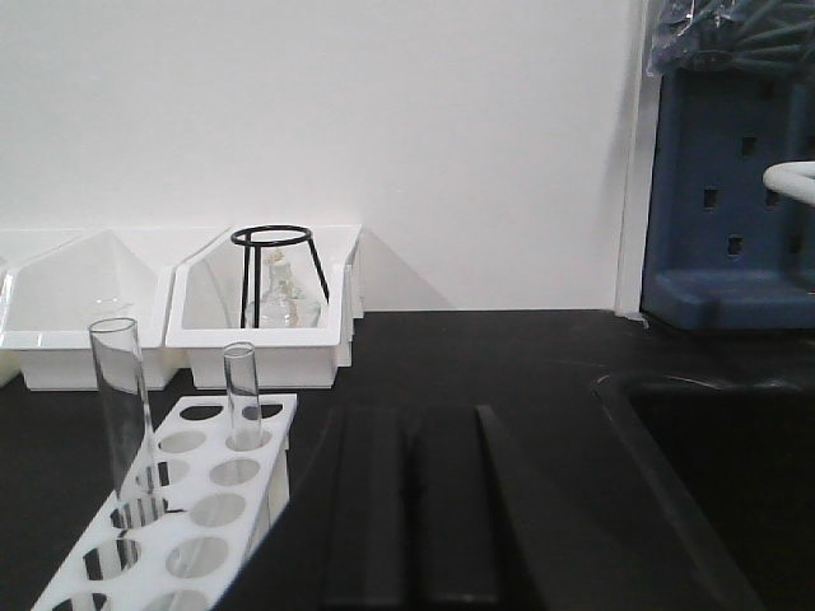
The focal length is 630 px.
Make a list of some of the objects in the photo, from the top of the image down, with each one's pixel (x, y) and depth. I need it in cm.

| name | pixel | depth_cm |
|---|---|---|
| clear plastic bag | [773, 38] | 61.3 |
| black ring stand | [242, 237] | 66.3 |
| blue plastic panel | [723, 251] | 74.0 |
| white plastic tray | [52, 298] | 64.2 |
| clear glass bottle | [284, 304] | 65.4 |
| white plastic tray | [204, 317] | 63.0 |
| clear glass tube | [116, 350] | 24.1 |
| clear glass tube | [240, 364] | 30.8 |
| white test tube rack | [220, 500] | 28.3 |

